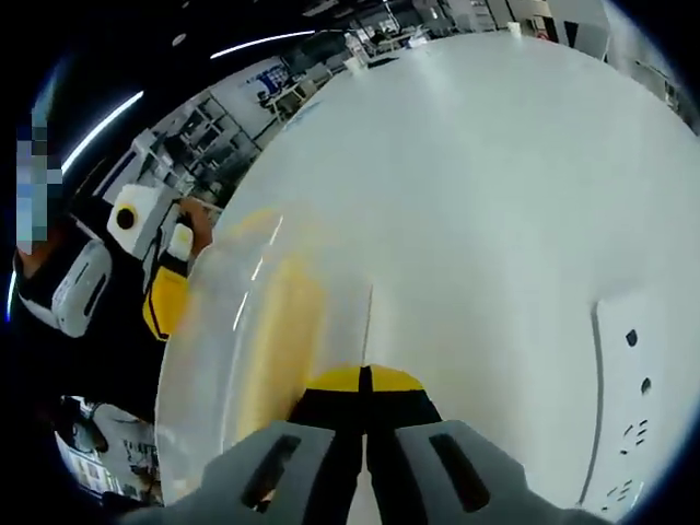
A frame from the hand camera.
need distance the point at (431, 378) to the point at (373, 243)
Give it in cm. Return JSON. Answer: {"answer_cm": 12}
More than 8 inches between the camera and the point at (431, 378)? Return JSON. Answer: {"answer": false}
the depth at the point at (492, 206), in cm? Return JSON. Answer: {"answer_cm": 16}
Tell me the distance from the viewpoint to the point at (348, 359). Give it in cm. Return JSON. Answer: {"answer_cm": 15}
